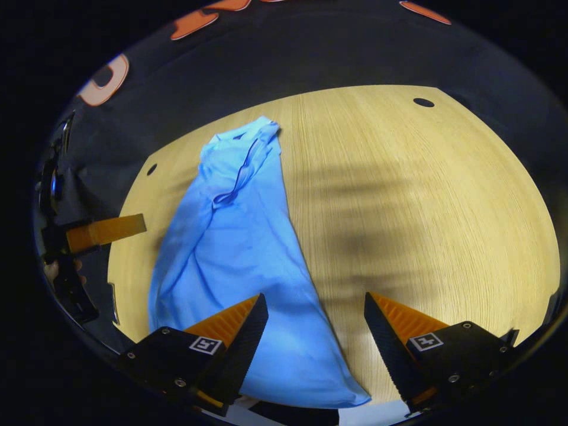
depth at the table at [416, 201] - 196 millimetres
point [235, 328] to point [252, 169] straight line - 271 millimetres
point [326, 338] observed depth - 151 millimetres
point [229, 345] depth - 72 millimetres
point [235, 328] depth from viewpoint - 90 millimetres
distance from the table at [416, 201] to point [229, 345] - 250 millimetres
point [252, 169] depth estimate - 308 millimetres
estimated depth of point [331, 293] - 181 millimetres
